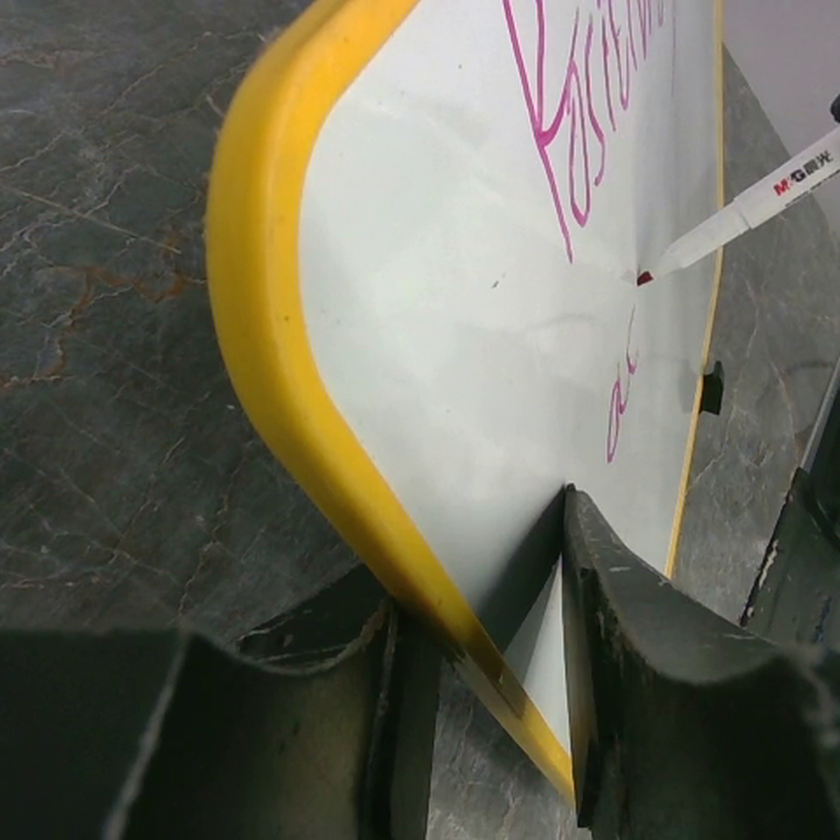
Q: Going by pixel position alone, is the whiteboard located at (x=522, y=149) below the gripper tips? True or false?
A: False.
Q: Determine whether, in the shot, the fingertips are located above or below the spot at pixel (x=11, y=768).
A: The fingertips appear above the spot at pixel (x=11, y=768) in the shot.
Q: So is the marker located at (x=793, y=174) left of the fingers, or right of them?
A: Hmm, right.
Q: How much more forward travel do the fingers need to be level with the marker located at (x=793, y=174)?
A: 82 mm forward.
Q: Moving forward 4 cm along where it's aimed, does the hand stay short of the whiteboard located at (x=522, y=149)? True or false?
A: False
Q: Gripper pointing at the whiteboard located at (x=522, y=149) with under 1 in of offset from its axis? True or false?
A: False
